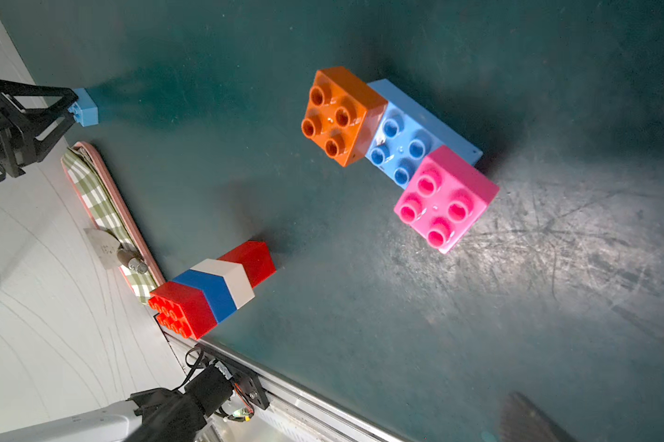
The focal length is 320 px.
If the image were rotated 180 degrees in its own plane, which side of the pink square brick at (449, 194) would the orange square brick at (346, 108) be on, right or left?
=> Right
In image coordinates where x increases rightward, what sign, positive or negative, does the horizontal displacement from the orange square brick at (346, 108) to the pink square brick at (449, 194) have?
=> Positive
